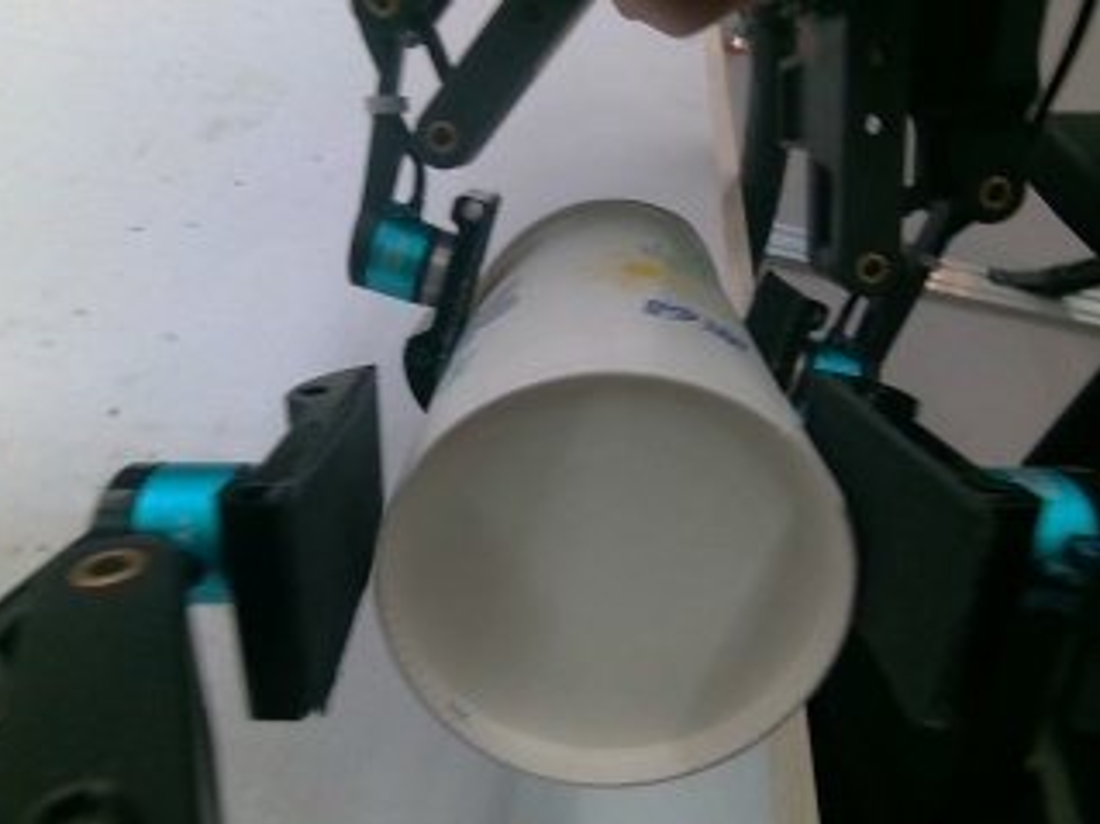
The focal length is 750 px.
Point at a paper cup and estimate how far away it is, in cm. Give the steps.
Location: (618, 556)
Edges: (382, 627), (788, 405)
Size in the image = sqrt((788 - 382)^2 + (627 - 405)^2) = 463 px
True size ≈ 5.0 cm
Depth = focal length * true size / size in the image = 750 * 5.0 / 463 = 8.1 cm
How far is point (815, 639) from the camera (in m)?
0.080
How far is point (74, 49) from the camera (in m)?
0.335
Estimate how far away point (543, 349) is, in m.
0.079
